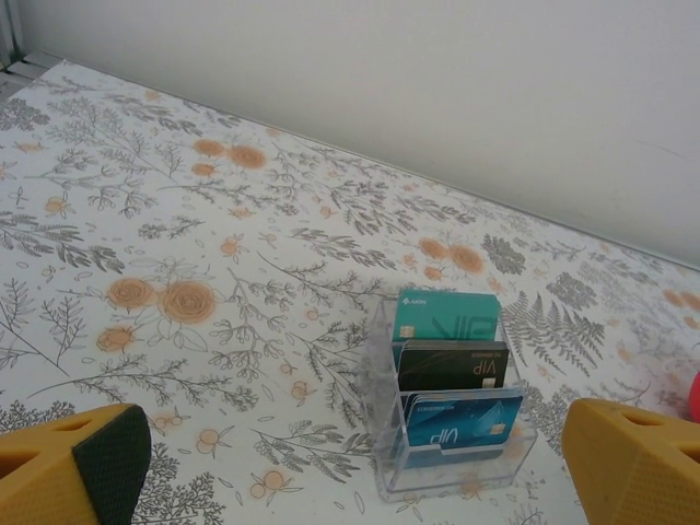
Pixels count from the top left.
Tell me how far it is between the spot at (121, 219) and the spot at (158, 56). [inches]
Answer: 11.2 inches
please estimate depth for the spot at (142, 257)
[inches]
Answer: 13.4 inches
Please report the distance between the lens and the spot at (86, 328). [inches]
Answer: 11.3 inches
Which one is closer up, the spot at (33, 354) or the spot at (571, 427)?
Answer: The spot at (571, 427)
